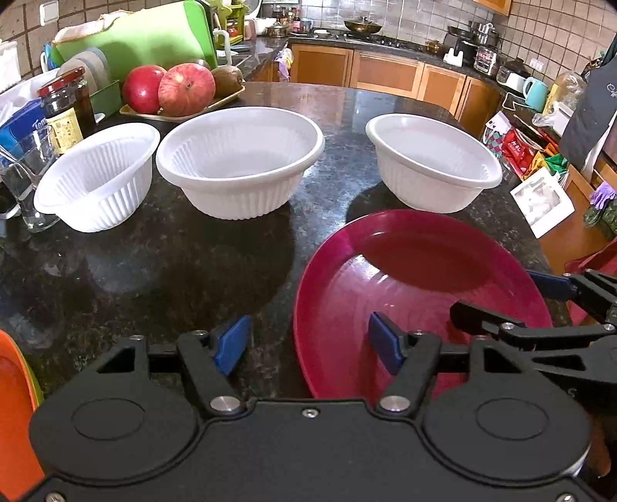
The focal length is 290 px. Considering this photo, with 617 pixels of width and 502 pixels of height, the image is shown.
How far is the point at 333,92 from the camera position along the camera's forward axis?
1.446 feet

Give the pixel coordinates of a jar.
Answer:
(67, 108)

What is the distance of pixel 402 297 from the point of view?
7.24 inches

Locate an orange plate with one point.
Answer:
[15, 405]

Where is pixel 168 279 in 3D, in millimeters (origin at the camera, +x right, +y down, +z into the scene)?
(-99, 19, 183)

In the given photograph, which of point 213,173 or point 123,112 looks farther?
point 123,112

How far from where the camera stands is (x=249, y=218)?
0.677ft

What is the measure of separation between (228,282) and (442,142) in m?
0.24

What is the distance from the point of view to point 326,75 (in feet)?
6.70

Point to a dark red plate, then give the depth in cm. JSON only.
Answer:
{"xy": [420, 293], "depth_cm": 18.7}

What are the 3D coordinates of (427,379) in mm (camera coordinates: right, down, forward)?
(32, 35, 69)

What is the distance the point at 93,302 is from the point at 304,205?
18.7 centimetres

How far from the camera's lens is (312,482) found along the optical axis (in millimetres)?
39

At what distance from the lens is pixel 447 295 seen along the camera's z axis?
0.19m

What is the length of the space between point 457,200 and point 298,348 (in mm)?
170

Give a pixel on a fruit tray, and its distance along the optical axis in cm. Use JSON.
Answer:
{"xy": [168, 118], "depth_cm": 32.6}

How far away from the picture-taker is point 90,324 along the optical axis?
15.2cm

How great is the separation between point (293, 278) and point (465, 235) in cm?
14.0

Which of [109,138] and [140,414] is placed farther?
[109,138]

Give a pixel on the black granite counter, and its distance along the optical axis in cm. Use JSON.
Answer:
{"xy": [173, 270], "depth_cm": 18.8}

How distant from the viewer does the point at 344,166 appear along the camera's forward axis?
28.5 cm

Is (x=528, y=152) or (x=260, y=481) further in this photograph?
(x=528, y=152)
